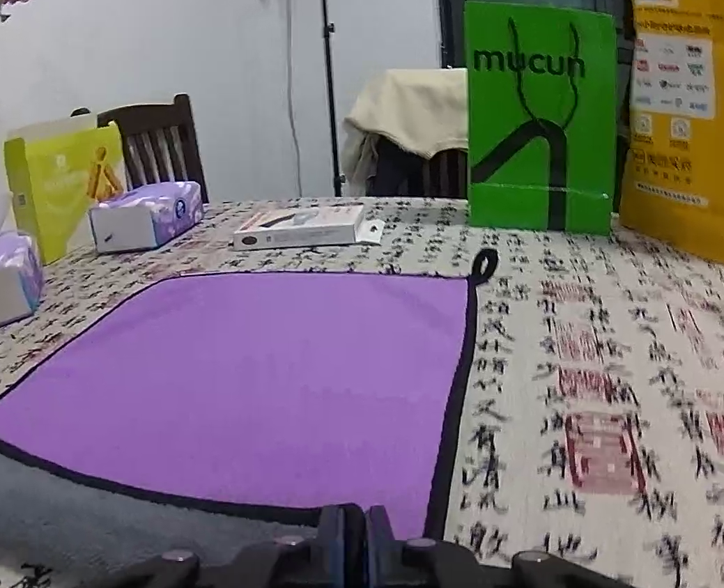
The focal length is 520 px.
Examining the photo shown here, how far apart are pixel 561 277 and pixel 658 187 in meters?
0.23

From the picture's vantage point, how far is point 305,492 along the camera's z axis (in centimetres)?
19.7

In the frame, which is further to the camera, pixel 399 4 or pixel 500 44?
pixel 399 4

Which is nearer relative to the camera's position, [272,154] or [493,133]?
[493,133]

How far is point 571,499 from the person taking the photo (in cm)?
18.6

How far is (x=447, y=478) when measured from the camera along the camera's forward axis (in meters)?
0.20

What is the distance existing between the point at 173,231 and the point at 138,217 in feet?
0.19

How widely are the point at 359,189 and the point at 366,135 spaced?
0.17 meters

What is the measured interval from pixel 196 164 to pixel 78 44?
1.610 feet

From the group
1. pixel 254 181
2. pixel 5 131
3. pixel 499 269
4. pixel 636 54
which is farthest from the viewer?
pixel 254 181

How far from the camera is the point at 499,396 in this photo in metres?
0.26

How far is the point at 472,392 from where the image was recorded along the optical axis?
265 mm

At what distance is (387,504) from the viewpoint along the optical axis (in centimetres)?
18.8

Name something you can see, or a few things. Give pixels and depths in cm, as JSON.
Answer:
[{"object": "towel", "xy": [267, 381], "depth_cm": 28.1}]

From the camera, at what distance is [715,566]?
14.1 centimetres

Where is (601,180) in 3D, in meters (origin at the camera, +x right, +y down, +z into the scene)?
(0.272, -0.140, 0.545)

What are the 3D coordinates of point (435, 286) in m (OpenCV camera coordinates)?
(0.056, -0.006, 0.400)

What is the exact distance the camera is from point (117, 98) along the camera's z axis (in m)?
1.09
